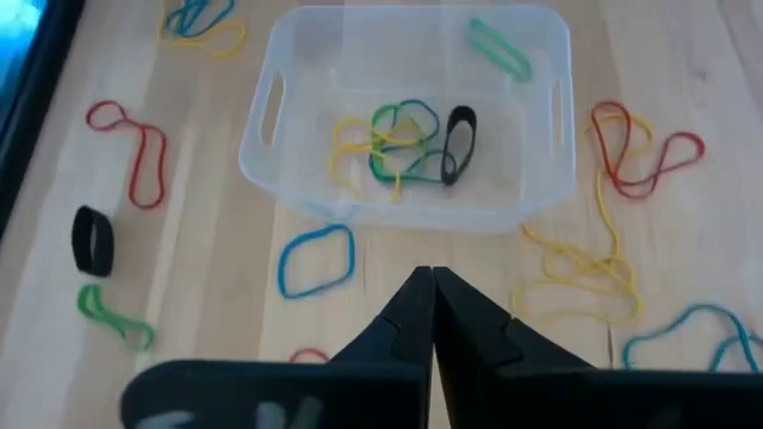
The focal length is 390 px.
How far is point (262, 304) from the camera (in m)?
0.28
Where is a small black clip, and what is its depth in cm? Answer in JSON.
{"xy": [93, 250], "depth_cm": 29.6}
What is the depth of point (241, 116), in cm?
34.1
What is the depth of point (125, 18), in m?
0.40
